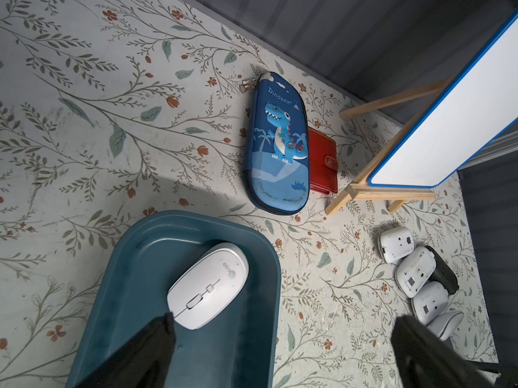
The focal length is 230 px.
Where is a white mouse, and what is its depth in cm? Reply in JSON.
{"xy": [208, 286], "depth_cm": 25.2}
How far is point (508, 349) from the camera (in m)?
0.622
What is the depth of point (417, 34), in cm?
44.6
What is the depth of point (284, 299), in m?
0.330
